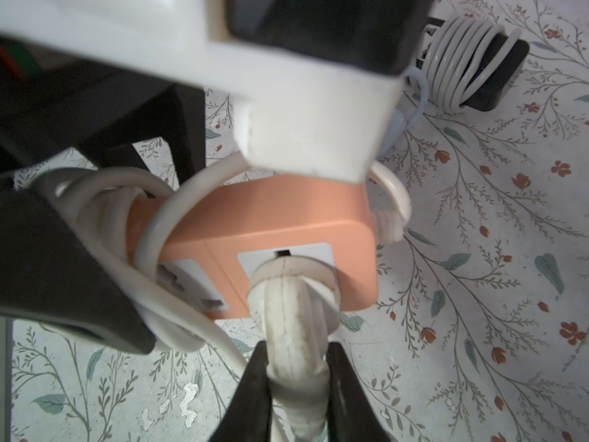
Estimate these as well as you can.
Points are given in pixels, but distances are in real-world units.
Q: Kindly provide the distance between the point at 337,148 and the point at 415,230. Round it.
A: roughly 22 cm
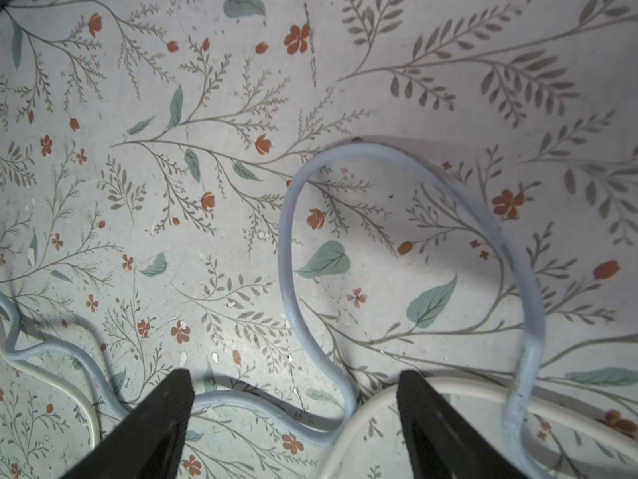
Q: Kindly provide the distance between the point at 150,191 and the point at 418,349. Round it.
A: roughly 21 cm
